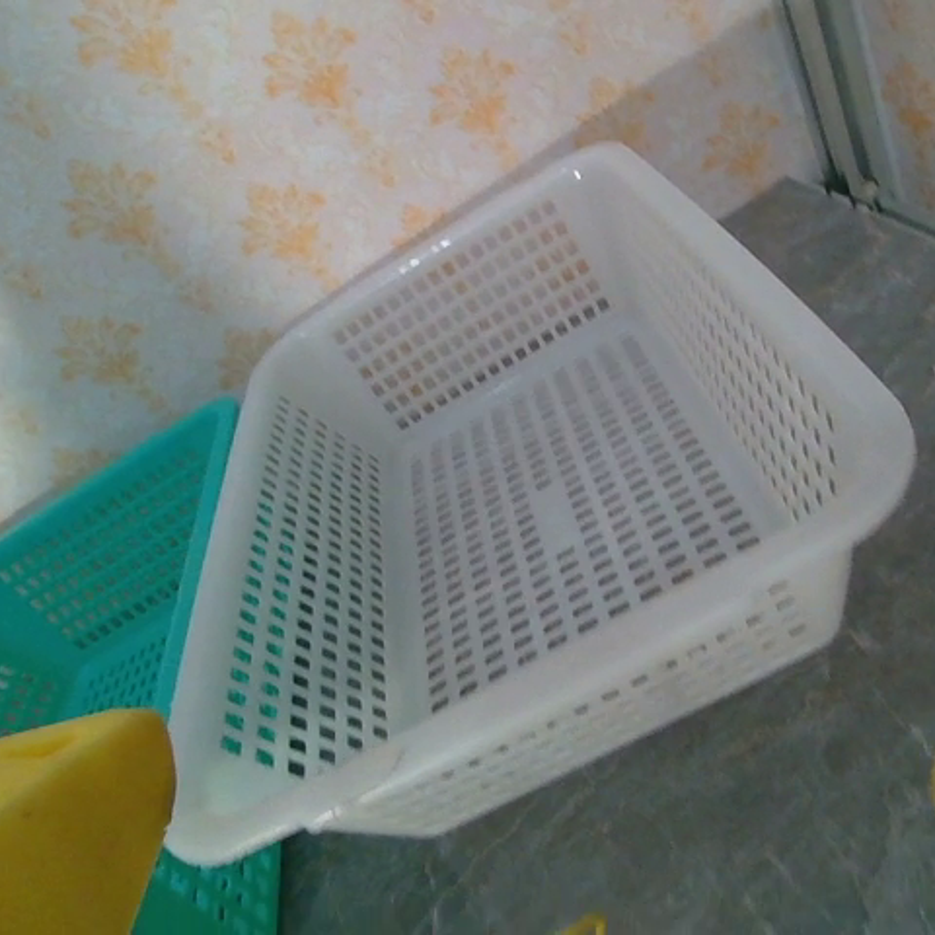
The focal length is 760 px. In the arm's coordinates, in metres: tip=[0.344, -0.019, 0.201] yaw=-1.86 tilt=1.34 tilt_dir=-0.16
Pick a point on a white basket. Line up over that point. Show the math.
White basket: pixel (560, 476)
Spot straight below the gripper: below the picture
Error right in the picture ~ -0.094 m
Error up in the picture ~ 0.263 m
Picture right, in the arm's axes = (cos(yaw), sin(yaw)) = (cos(-1.86), sin(-1.86)) = (-0.285, -0.958)
Picture up, in the arm's axes = (-sin(yaw), cos(yaw)) = (0.958, -0.285)
Move = error right * picture right + error up * picture up = -0.094 * (-0.285, -0.958) + 0.263 * (0.958, -0.285) = (0.279, 0.015) m
New position = tip + move = (0.344, -0.019) + (0.279, 0.015) = (0.623, -0.004) m
Length of the move = sqrt(0.279**2 + 0.015**2) = 0.279 m
Lined up before moving (within 0.02 m)? 0.279 >= 0.02, so no
